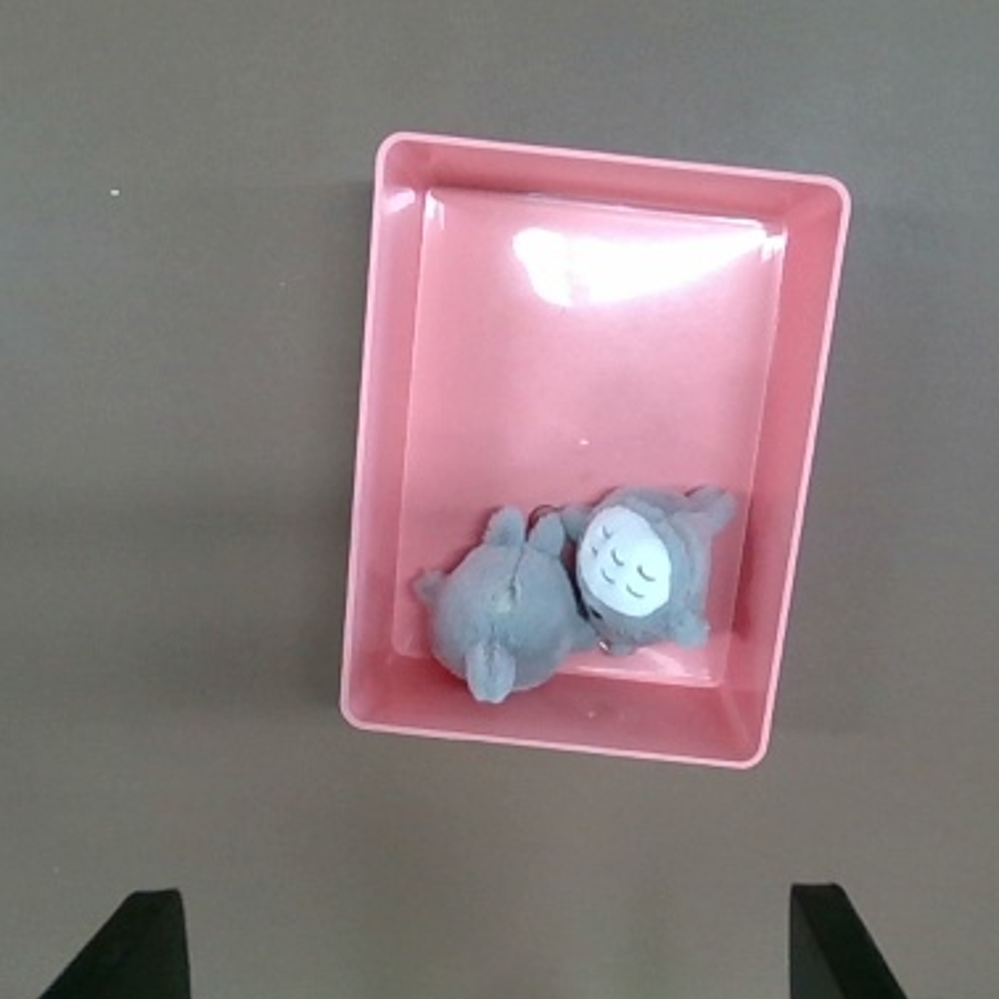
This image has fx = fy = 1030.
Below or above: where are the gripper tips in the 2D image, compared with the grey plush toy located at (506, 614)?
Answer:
below
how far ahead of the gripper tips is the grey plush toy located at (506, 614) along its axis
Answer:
42.9 centimetres
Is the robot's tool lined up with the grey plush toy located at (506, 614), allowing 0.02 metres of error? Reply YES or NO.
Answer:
NO
